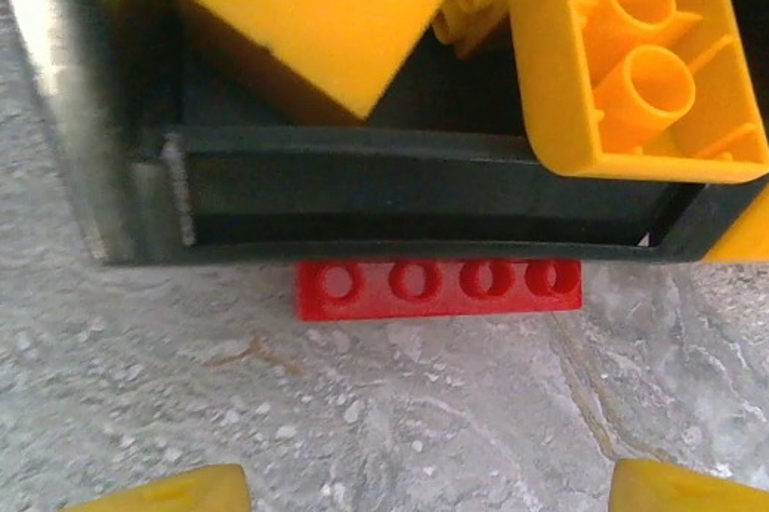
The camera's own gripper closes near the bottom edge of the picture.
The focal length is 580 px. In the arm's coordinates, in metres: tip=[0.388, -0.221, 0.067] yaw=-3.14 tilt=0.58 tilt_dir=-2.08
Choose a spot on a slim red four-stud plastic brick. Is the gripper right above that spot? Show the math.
Slim red four-stud plastic brick: pixel (438, 289)
Spot straight below the gripper: (365, 433)
Gap right in the picture: about 0.011 m
Gap up in the picture: about 0.033 m
Picture right, in the arm's axes = (cos(yaw), sin(yaw)) = (cos(-3.14), sin(-3.14)) = (-1.000, -0.002)
Picture up, in the arm's axes = (-sin(yaw), cos(yaw)) = (0.002, -1.000)
Move = gap right * picture right + gap up * picture up = 0.011 * (-1.000, -0.002) + 0.033 * (0.002, -1.000) = (-0.011, -0.033) m
New position = tip + move = (0.388, -0.221) + (-0.011, -0.033) = (0.377, -0.254) m
Distance to move = sqrt((-0.011)^2 + (-0.033)^2) = 0.035 m
Lined up (within 0.02 m)? 0.035 >= 0.02, so no
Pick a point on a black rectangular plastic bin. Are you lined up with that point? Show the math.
Black rectangular plastic bin: pixel (411, 194)
Spot straight below the gripper: (365, 433)
Gap right in the picture: about 0.000 m
Gap up in the picture: about 0.049 m
Picture right, in the arm's axes = (cos(yaw), sin(yaw)) = (cos(-3.14), sin(-3.14)) = (-1.000, -0.002)
Picture up, in the arm's axes = (-sin(yaw), cos(yaw)) = (0.002, -1.000)
Move = gap right * picture right + gap up * picture up = 0.000 * (-1.000, -0.002) + 0.049 * (0.002, -1.000) = (0.000, -0.049) m
New position = tip + move = (0.388, -0.221) + (0.000, -0.049) = (0.388, -0.270) m
Distance to move = sqrt(0.000^2 + (-0.049)^2) = 0.049 m
Lined up (within 0.02 m)? 0.049 >= 0.02, so no
